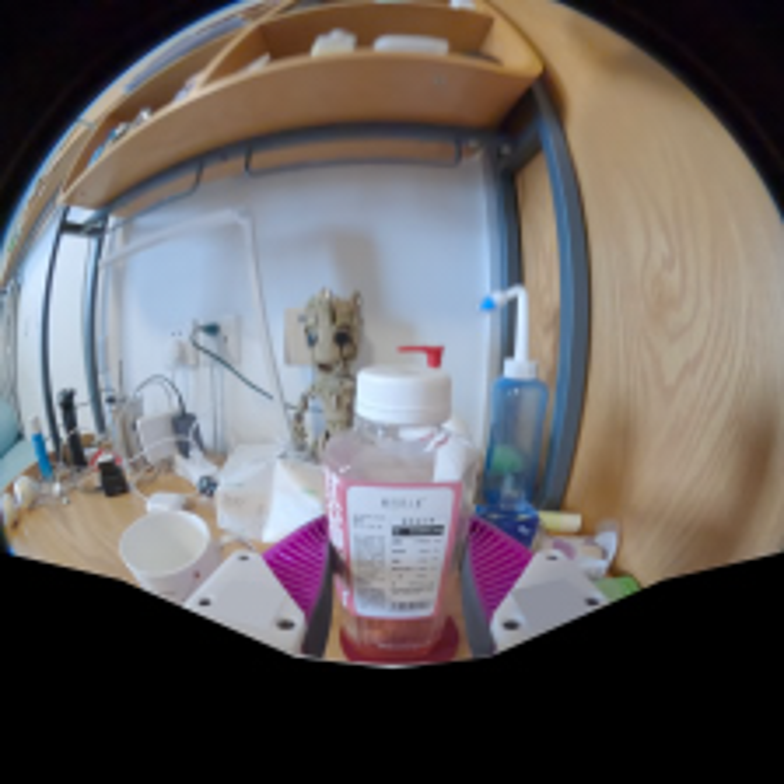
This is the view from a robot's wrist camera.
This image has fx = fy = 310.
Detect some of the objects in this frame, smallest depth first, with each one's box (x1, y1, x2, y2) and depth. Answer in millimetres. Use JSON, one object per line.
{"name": "yellow cylindrical object", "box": [539, 511, 581, 532], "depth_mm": 277}
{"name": "white power adapter", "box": [147, 494, 186, 511], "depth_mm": 277}
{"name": "white tissue pack", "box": [217, 444, 326, 542], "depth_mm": 282}
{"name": "Groot figurine", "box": [294, 290, 360, 458], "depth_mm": 304}
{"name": "blue squeeze bottle", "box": [480, 287, 550, 511], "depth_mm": 306}
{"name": "white power adapter", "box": [136, 413, 178, 466], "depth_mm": 363}

